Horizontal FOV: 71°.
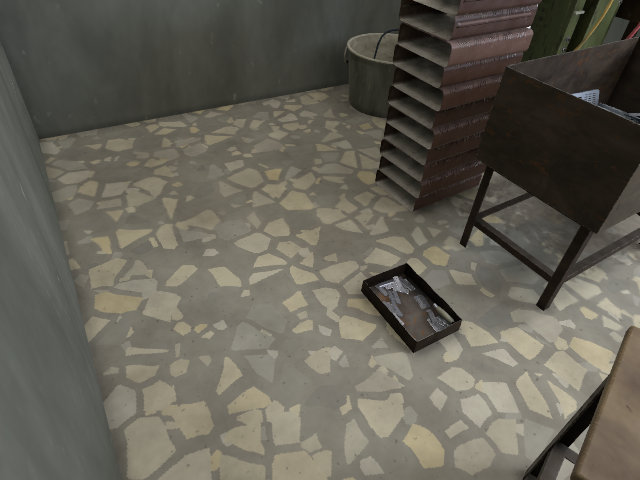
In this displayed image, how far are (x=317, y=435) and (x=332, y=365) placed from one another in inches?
8.56

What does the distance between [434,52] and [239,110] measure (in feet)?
4.237

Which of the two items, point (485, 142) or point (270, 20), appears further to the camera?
point (270, 20)

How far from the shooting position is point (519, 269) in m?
1.710

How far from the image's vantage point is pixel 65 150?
2147mm

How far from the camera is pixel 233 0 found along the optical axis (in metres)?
2.279

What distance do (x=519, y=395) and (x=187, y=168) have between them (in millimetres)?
1626

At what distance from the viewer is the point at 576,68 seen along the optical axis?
61.52 inches

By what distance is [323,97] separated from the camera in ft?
9.085

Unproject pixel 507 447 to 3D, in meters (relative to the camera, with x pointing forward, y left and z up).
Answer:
(1.190, -0.493, -0.546)

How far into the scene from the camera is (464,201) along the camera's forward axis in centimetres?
202.5

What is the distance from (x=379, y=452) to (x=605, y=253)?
3.537 feet

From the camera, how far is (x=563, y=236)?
6.158 feet

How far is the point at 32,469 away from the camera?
0.456 m

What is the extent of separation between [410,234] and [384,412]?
0.790 meters

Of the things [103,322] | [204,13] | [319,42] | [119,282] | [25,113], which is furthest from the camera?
[319,42]

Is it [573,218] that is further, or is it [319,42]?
[319,42]

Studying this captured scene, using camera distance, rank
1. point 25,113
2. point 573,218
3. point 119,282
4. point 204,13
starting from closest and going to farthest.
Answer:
point 573,218
point 119,282
point 25,113
point 204,13

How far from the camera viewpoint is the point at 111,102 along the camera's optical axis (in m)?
2.274

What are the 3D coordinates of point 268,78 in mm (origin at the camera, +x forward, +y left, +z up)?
(2636, 300, 942)

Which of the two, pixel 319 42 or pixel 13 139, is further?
pixel 319 42

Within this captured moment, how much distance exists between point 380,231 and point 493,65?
73.8cm

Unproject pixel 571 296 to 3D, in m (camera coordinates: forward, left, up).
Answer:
(1.619, -0.901, -0.202)
